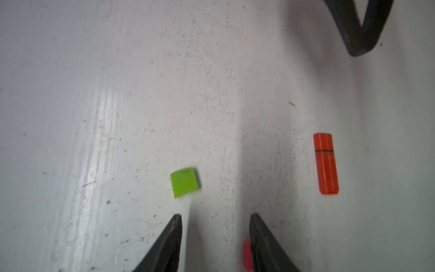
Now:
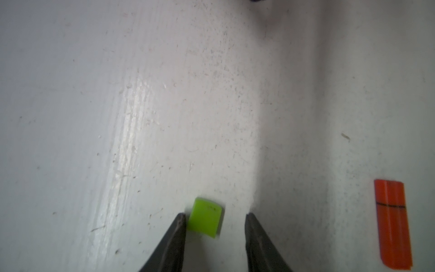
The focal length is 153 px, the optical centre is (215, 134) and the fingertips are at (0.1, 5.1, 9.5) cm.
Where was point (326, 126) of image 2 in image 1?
[277, 96]
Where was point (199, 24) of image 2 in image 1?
[170, 13]
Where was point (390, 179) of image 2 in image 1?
[323, 132]
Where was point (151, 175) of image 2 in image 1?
[136, 137]
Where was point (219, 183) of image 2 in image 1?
[195, 141]
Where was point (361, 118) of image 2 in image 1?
[303, 90]
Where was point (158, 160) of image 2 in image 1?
[141, 125]
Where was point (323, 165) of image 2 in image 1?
[276, 125]
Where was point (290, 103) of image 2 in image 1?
[249, 78]
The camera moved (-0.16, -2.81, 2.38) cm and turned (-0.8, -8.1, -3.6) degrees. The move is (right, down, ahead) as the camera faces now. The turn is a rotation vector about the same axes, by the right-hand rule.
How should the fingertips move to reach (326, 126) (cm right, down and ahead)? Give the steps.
Match in image 1: (277, 96)
Lens distortion: small
Without the rotation = (277, 96) rotated by (0.8, 8.1, 3.6) degrees = (307, 96)
Disparity in y = 96 - 126 = -30 px
Pixels from centre = 96 - 134 = -38 px
Depth = (focal length × move down - pixels from centre × move ahead) / disparity = (153 × (-2.81) - (-38) × 2.38) / (-30) = (-429.93 - (-90.44)) / (-30) = -339.49 / (-30) = 11.3 cm
Right of the camera = (x - centre x) × depth / focal length = (326 - 215) × 11.3 / 153 = 8.2 cm
Down from the camera = (y - centre y) × depth / focal length = (126 - 134) × 11.3 / 153 = -0.6 cm
From the fingertips = (right, down, depth) - fingertips = (8.2, -0.6, 11.3) - (0.1, 5.1, 9.5) = (8.1, -5.7, 1.8) cm
Between the fingers? no
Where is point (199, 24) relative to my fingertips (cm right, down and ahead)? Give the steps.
Match in image 1: (170, 13)
Lens distortion: small, but non-square pixels can throw off triangulation
Estimated depth ≈ 12.2 cm
Right of the camera ≈ -1.4 cm
Down from the camera ≈ -8.2 cm
From the fingertips = (right, down, depth) - fingertips = (-1.4, -8.2, 12.2) - (0.1, 5.1, 9.5) = (-1.5, -13.3, 2.7) cm
Between the fingers? no
